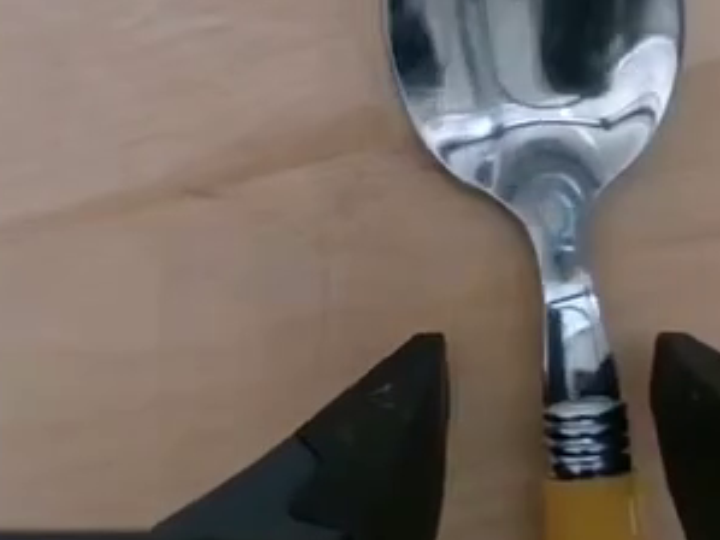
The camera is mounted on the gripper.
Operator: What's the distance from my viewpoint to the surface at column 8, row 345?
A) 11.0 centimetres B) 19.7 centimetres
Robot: A
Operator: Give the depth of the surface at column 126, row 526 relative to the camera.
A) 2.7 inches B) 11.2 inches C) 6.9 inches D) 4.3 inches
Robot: D
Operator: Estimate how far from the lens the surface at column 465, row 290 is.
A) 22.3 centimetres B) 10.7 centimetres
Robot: B
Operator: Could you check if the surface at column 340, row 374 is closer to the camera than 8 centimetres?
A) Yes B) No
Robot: B
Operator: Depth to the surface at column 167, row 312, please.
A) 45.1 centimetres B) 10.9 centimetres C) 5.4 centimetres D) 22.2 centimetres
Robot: B
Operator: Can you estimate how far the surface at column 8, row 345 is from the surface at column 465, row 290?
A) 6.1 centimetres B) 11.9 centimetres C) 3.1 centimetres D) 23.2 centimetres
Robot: A
